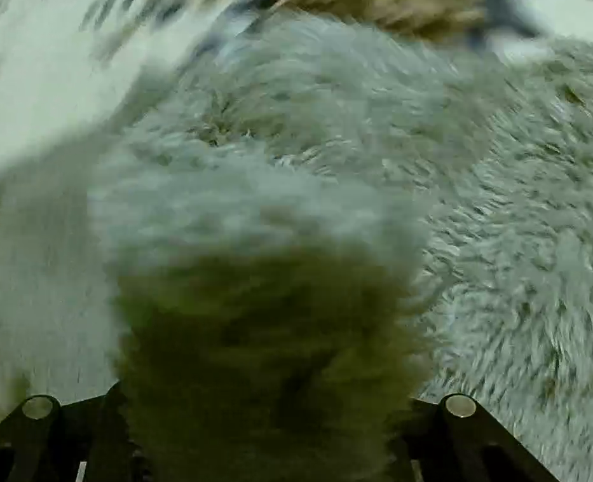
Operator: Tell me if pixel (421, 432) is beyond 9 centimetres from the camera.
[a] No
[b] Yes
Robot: a
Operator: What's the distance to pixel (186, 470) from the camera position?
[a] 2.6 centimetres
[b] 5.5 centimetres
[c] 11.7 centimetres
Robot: b
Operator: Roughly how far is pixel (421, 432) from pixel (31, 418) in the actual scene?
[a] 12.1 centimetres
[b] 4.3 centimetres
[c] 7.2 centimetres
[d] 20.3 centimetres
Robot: c
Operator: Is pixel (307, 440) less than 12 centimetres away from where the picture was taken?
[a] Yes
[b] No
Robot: a
